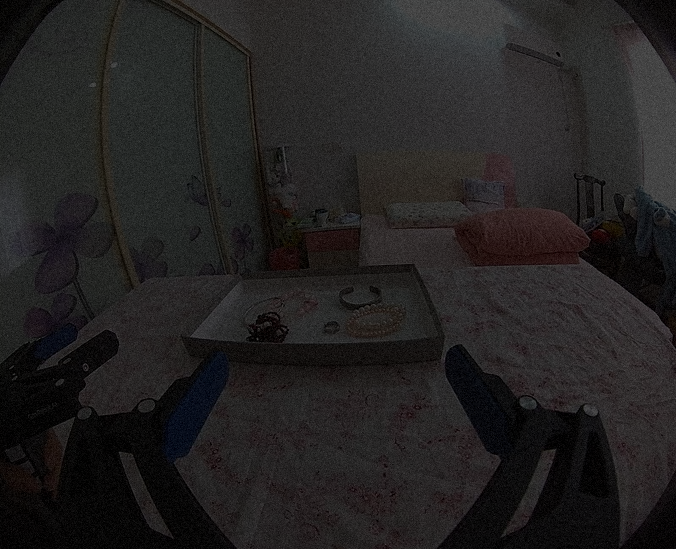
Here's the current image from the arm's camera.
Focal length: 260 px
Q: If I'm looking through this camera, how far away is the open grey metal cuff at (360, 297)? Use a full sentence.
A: The distance between the lens and the open grey metal cuff at (360, 297) is 415 mm.
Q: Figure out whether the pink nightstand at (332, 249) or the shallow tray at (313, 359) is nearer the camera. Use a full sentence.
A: Between the shallow tray at (313, 359) and the pink nightstand at (332, 249), the lens is nearest to the shallow tray.
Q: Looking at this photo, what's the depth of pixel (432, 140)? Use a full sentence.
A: Along the camera's viewing axis, pixel (432, 140) is 1974 mm out.
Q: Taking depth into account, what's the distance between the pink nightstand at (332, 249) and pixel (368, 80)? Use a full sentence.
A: A string stretched from the pink nightstand at (332, 249) to pixel (368, 80) would measure 1557 mm.
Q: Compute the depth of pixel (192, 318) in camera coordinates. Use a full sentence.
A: The image puts pixel (192, 318) at a depth of 403 mm.
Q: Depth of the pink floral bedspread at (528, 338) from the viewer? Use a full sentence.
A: The pink floral bedspread at (528, 338) sits 262 mm from the camera.
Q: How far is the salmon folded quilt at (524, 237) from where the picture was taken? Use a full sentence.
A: The salmon folded quilt at (524, 237) has a depth from the camera of 985 mm.
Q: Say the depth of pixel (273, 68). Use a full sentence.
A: Pixel (273, 68) lies at roughly 1817 mm from the camera.
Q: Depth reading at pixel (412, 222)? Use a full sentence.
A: Pixel (412, 222) has a depth from the camera of 1782 mm.
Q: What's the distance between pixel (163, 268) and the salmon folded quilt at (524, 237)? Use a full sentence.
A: The direct distance between pixel (163, 268) and the salmon folded quilt at (524, 237) works out to 1755 mm.
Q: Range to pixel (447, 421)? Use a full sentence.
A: Relative to the camera, pixel (447, 421) sits at a depth of 191 mm.
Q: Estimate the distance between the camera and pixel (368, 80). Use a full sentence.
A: Seen from the camera, pixel (368, 80) lies at a depth of 1816 mm.
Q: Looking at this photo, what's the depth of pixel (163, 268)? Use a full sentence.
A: From the viewpoint of this photo, pixel (163, 268) is 1097 mm away.
